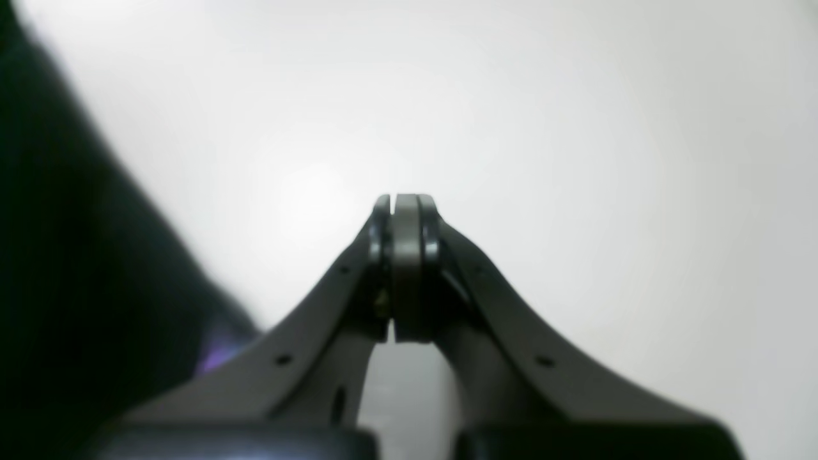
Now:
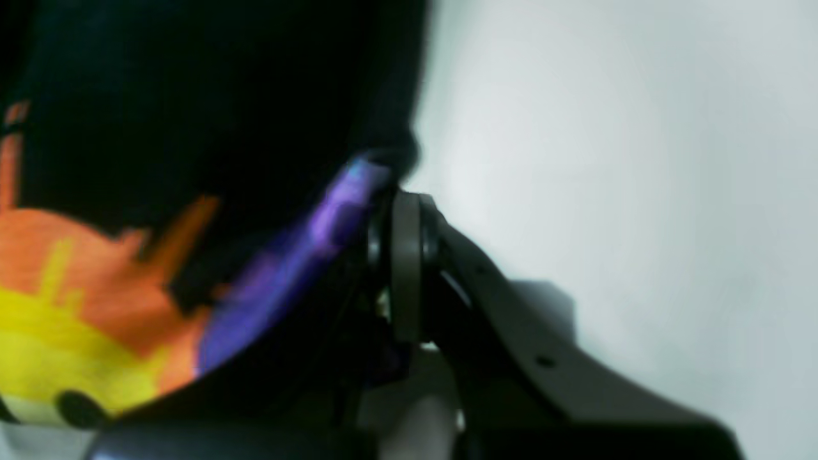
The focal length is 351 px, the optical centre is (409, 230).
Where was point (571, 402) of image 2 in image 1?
on the gripper
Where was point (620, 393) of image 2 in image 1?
on the gripper
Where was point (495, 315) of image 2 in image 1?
on the gripper
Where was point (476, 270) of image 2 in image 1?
on the gripper
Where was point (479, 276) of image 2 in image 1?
on the gripper
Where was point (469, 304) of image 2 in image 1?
on the gripper
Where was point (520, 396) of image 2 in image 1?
on the gripper
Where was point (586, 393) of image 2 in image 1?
on the gripper
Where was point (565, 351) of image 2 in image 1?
on the gripper
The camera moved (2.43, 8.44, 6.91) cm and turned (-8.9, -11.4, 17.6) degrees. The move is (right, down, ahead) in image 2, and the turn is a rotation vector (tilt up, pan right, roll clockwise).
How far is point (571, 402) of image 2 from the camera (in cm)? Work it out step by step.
Match in image 1: it moves with the camera, so can't triangulate
Depth: about 4.8 cm
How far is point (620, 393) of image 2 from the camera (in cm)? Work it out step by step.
Match in image 1: it moves with the camera, so can't triangulate
Depth: about 5.1 cm
